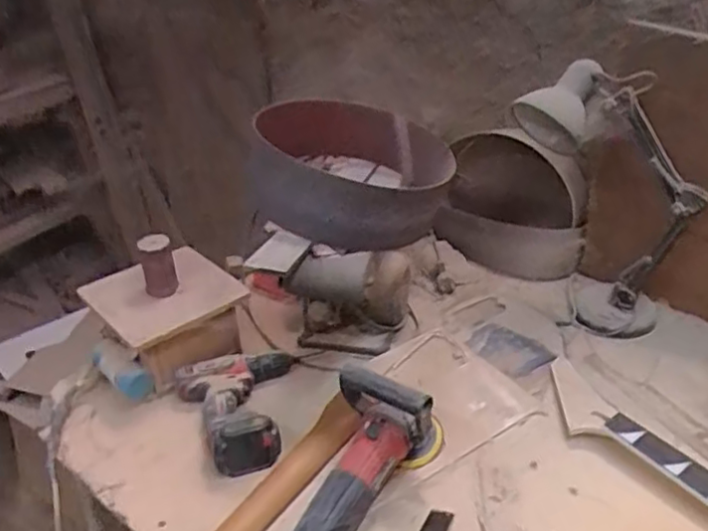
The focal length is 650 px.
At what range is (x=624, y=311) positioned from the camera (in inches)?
43.37

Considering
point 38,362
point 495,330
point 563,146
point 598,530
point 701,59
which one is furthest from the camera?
point 38,362

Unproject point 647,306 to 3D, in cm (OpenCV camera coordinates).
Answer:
(49.9, 7.0, 108.4)

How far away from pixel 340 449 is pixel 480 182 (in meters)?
0.70

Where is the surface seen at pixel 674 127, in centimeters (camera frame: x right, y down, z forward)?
(47.7, -20.5, 94.7)

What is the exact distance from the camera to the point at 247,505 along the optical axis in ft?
2.71

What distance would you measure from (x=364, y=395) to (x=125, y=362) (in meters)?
0.39

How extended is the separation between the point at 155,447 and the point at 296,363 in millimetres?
251

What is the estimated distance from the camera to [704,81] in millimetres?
901

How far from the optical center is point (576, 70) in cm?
95.7

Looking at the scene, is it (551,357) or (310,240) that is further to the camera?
(551,357)

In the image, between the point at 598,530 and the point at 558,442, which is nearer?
the point at 598,530

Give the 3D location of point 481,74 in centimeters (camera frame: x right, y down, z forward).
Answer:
(24.7, -37.0, 125.1)

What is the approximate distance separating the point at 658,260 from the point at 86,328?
48.95 inches

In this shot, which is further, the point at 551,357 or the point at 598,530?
the point at 551,357

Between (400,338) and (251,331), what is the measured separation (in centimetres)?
25.3

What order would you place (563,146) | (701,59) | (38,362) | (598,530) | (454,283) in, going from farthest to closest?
(38,362), (454,283), (563,146), (701,59), (598,530)

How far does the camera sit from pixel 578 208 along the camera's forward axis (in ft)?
3.88

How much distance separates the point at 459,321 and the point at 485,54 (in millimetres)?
510

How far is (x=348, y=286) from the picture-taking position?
89.4cm

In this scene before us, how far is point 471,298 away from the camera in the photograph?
121.7 cm

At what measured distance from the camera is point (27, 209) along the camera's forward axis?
196.8 cm

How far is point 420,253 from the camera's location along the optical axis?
52.79 inches
